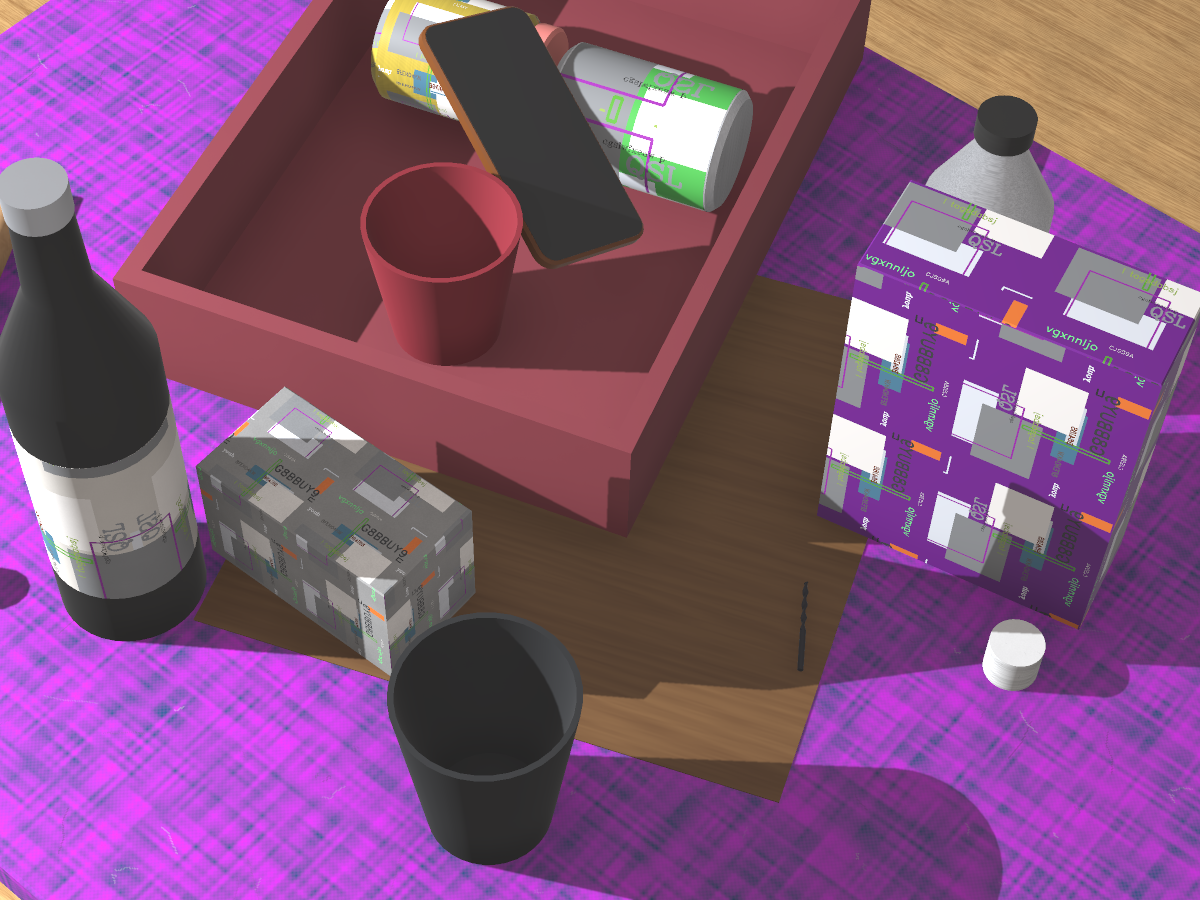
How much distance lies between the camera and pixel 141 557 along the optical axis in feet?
3.738

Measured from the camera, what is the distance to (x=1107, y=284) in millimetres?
1079

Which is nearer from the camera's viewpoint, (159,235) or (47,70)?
(159,235)

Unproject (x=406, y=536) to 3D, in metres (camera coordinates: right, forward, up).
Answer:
(-0.096, 1.143, -0.043)

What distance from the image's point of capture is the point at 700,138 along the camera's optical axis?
4.335 ft

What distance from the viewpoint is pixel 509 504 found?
1.249 m

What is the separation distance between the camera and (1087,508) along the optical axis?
3.711ft

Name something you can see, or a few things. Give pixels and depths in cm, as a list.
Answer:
- cup [483,726]: 113.7 cm
- can [661,124]: 132.7 cm

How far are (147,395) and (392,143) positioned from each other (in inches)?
15.26

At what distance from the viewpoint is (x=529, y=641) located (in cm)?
108.3

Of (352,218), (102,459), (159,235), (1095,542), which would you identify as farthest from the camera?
(352,218)

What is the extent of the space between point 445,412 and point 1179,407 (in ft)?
1.363

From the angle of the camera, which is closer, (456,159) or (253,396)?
(253,396)

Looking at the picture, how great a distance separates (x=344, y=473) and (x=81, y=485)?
14.0 centimetres

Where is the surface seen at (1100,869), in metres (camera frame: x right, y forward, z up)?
(0.244, 1.125, -0.204)

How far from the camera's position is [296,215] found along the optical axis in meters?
1.369

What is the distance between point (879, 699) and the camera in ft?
3.873

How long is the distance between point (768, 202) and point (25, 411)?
0.462 meters
